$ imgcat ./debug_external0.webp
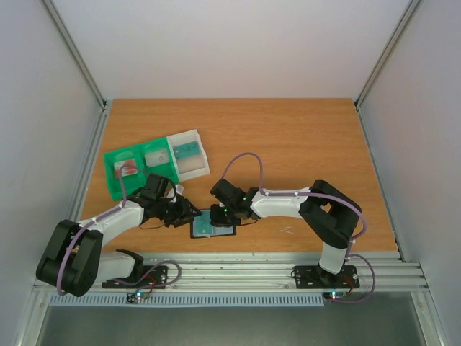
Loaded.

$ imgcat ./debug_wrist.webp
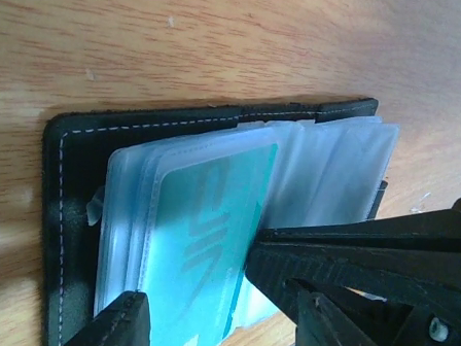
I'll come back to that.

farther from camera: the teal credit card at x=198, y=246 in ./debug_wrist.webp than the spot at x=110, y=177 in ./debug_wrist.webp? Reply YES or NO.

YES.

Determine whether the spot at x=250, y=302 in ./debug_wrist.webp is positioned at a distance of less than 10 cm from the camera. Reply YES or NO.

NO.

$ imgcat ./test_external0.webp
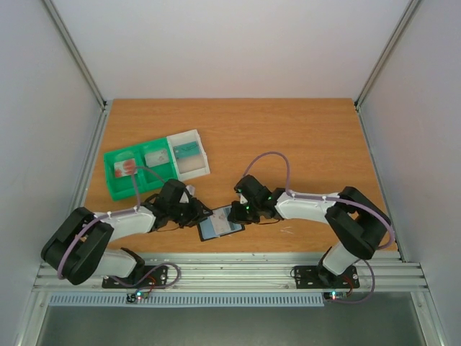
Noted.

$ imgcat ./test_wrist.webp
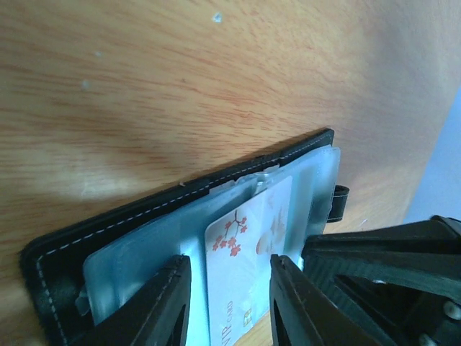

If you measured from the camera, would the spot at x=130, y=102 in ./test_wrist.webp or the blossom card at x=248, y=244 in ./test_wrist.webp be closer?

spot at x=130, y=102 in ./test_wrist.webp

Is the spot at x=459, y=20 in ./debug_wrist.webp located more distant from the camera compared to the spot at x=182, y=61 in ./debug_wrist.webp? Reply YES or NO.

YES.

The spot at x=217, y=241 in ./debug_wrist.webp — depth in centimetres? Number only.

12.7

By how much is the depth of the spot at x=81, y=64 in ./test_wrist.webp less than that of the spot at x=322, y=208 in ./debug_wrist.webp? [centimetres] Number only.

10.9

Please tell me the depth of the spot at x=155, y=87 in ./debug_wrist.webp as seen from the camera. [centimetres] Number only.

9.9

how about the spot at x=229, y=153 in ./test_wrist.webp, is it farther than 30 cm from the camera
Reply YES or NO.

NO.

